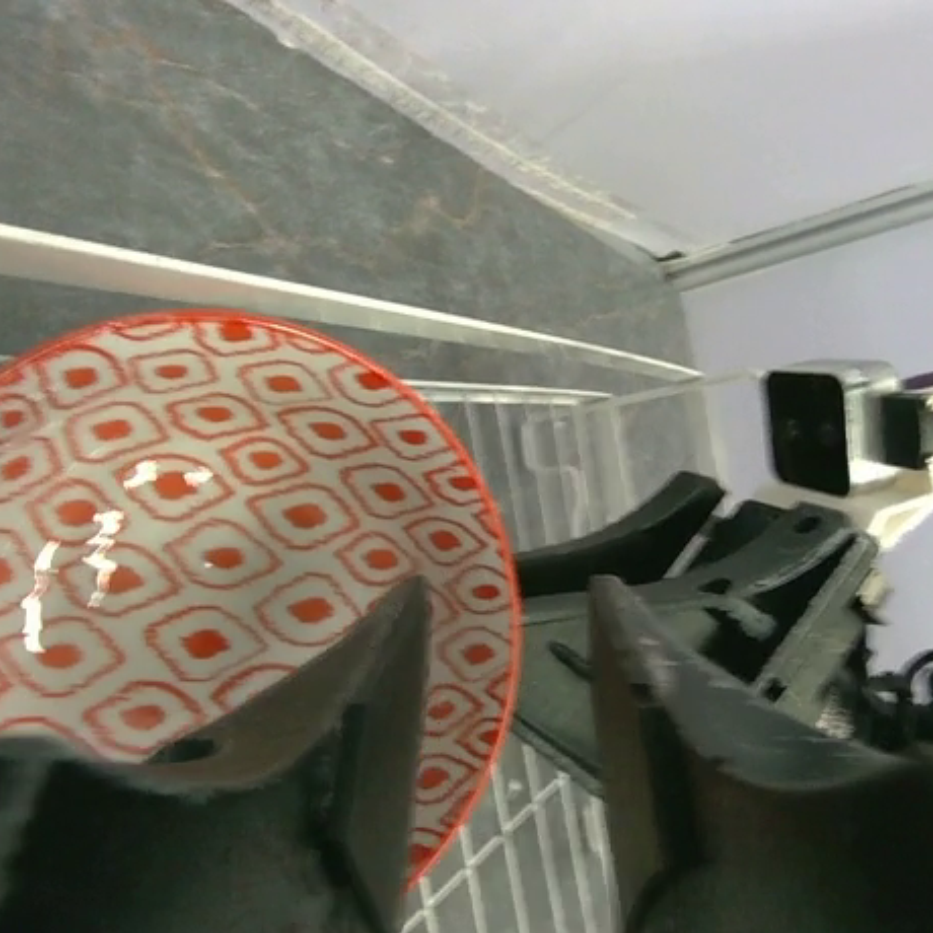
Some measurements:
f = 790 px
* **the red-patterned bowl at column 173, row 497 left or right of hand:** left
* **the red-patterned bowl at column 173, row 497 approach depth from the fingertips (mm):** 23
